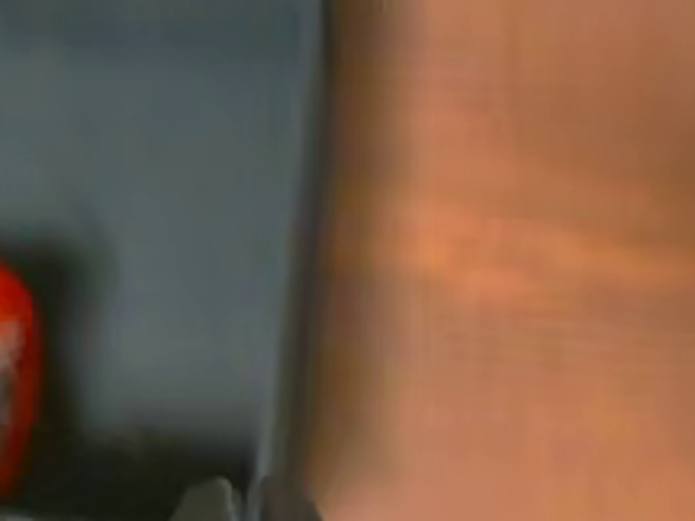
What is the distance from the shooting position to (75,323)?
1.205 ft

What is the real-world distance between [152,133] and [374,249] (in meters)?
0.09

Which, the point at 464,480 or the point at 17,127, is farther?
the point at 17,127

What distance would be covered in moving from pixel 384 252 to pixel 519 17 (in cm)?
10.9

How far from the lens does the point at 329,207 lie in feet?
1.25

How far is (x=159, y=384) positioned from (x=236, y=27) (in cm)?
12.7

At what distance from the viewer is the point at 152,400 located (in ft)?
1.18

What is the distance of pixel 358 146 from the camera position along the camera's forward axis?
0.39 metres

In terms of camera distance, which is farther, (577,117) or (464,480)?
(577,117)

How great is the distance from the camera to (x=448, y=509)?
353 millimetres

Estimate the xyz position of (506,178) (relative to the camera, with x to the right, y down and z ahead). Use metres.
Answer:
(0.057, -0.030, 0.387)

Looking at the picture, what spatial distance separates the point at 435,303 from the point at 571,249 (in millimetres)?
52

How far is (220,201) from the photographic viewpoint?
15.00 inches

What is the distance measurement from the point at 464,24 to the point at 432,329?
121 millimetres

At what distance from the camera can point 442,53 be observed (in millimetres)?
401

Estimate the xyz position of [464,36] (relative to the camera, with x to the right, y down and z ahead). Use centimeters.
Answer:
(4.4, -8.6, 40.3)

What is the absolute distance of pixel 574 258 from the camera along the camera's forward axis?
37.8cm

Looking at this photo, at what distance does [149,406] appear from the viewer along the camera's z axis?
359mm

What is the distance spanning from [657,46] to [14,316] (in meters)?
0.26

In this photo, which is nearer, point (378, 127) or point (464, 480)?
point (464, 480)

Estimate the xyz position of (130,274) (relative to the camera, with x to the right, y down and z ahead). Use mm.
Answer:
(-79, 5, 373)
